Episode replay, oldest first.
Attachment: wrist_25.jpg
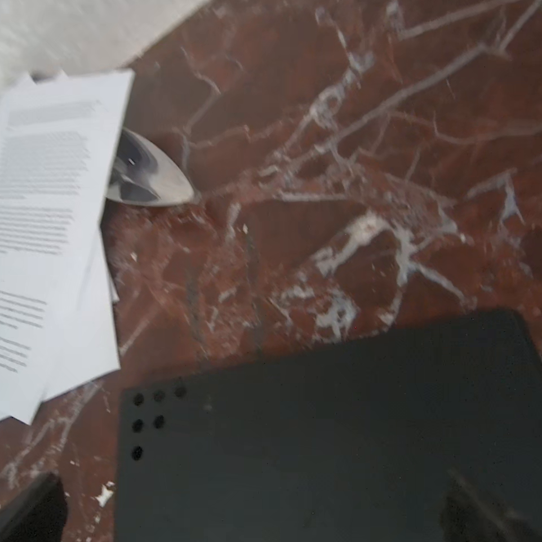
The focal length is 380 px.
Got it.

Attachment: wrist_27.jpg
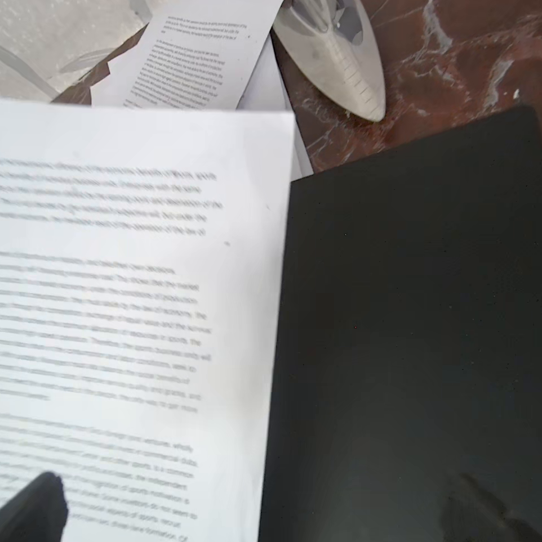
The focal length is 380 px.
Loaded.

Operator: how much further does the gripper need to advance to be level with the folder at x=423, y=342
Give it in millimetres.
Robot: about 112 mm
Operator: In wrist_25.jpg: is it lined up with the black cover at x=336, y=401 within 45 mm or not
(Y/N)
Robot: N
